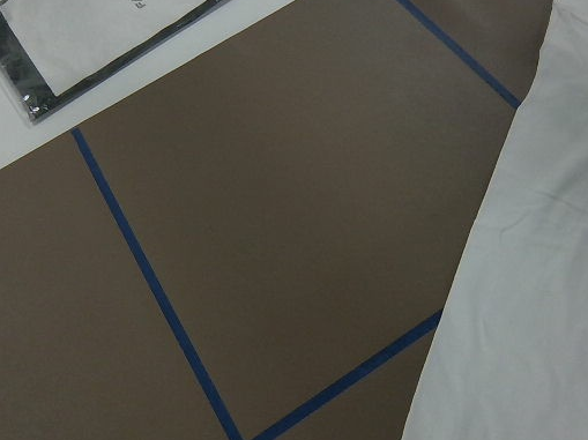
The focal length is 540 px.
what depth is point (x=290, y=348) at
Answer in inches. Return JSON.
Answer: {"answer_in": 18.7}
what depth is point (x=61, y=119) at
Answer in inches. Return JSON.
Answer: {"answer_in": 29.9}
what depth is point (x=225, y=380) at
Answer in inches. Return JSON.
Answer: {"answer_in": 18.6}
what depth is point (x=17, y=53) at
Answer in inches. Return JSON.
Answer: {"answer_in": 32.4}
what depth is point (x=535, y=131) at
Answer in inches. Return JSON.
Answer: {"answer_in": 20.8}
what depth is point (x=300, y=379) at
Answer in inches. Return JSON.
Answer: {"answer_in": 18.3}
